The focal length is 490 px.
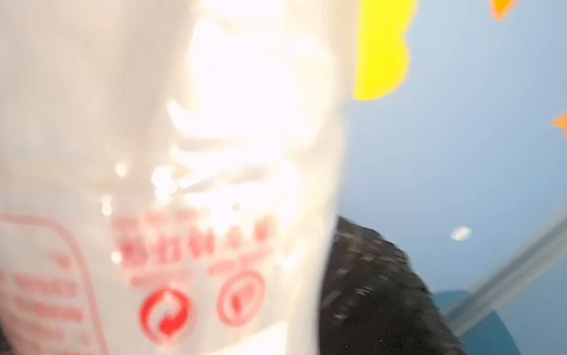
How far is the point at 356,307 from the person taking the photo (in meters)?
0.584

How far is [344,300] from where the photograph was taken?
1.906 ft

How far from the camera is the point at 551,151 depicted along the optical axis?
672mm

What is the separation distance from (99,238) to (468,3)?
1.573ft

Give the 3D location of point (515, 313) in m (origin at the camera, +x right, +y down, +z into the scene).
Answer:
(0.359, 0.207, 0.867)

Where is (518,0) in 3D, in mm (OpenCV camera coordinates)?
(200, -145, 495)

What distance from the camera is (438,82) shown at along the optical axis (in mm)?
525

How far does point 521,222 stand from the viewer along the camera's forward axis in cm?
76.8

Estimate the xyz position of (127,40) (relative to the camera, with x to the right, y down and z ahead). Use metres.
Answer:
(-0.017, -0.013, 0.050)

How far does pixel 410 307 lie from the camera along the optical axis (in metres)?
0.560

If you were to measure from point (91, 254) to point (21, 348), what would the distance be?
1.9 centimetres

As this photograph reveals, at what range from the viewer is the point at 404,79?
0.504m

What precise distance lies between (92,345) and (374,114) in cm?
48.4

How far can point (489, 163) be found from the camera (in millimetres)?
646

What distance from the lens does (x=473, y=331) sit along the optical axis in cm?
89.9

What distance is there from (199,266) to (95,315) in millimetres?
13
